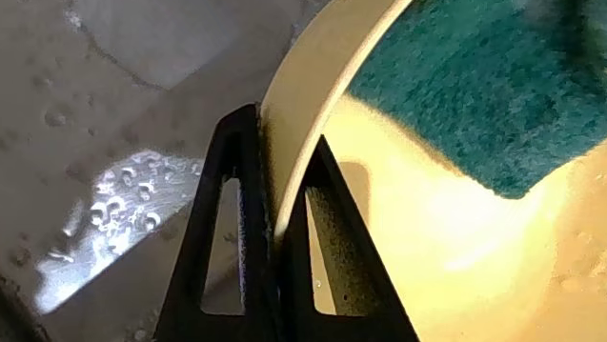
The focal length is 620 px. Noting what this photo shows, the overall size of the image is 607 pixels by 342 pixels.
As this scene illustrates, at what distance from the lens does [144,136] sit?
1.310 feet

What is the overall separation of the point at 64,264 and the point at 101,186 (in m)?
0.055

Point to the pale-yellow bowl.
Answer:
(543, 299)

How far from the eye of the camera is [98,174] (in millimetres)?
388

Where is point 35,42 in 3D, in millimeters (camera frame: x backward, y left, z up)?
(-381, 174, 84)

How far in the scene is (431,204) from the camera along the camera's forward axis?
17.6 centimetres

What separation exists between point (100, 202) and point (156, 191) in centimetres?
3.7

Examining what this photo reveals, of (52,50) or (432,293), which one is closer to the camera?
(432,293)

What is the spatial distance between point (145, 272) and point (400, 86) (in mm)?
276

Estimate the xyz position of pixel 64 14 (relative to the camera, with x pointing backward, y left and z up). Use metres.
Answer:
(-0.388, 0.157, 0.104)

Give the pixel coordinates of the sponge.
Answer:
(518, 81)

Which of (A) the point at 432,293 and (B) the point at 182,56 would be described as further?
(B) the point at 182,56

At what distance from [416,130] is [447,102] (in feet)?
0.036

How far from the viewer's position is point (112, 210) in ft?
1.276

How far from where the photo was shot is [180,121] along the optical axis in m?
0.407

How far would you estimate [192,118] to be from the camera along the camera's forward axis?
410mm

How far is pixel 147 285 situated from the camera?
1.281 feet

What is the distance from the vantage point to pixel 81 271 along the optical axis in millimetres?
380
